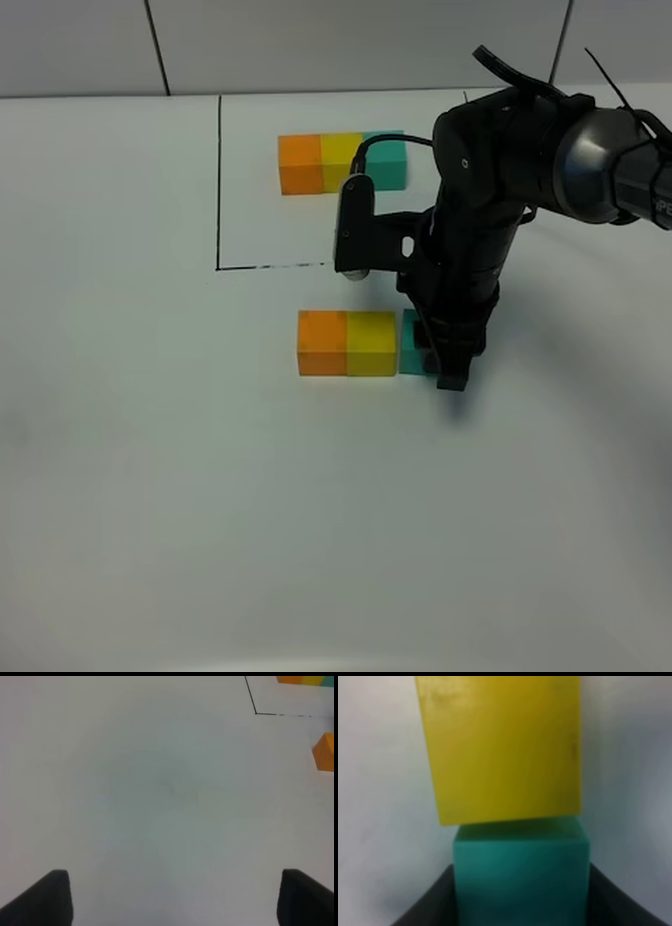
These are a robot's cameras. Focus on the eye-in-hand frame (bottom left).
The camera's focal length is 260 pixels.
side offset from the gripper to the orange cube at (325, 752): 22.6cm to the right
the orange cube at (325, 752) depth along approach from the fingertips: 28.4cm
